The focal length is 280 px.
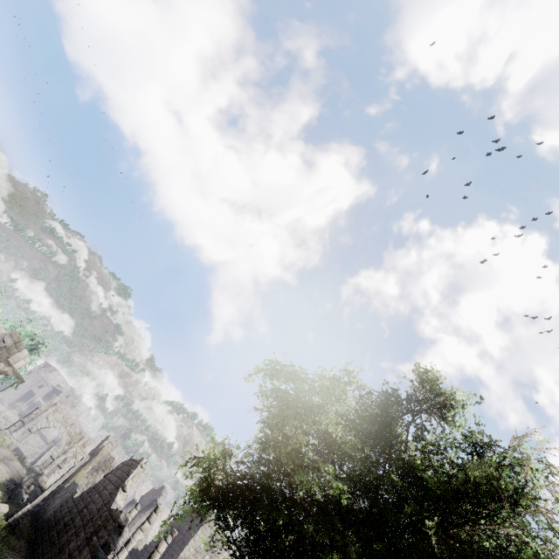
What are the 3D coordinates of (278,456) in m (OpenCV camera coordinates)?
(-0.03, 4.13, 6.53)

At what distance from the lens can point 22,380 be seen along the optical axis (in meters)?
11.7

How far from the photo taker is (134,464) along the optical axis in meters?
19.8

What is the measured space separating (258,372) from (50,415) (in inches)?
1664

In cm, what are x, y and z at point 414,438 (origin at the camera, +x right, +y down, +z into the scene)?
(477, 560, 988)

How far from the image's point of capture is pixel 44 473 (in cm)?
3288

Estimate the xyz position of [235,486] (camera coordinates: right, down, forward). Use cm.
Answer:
(-109, 512, 693)

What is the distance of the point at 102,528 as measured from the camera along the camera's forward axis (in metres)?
14.6

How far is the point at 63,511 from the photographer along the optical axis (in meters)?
20.0

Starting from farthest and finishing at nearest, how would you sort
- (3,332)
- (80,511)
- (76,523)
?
(3,332)
(80,511)
(76,523)

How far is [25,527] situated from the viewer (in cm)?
1948

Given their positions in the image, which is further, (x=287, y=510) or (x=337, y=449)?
(x=337, y=449)

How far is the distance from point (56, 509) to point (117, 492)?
915 centimetres

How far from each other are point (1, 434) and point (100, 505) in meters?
21.7

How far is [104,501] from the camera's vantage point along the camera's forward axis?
1725cm

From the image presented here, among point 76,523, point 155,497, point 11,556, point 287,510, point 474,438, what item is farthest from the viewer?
point 155,497

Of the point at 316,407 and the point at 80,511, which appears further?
the point at 80,511

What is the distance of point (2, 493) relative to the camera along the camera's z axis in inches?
757

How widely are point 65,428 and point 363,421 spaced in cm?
4252

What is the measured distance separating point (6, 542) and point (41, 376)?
64557 mm

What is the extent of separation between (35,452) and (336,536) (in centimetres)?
5564

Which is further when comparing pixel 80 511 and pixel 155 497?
pixel 155 497

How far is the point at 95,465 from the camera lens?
93.2ft
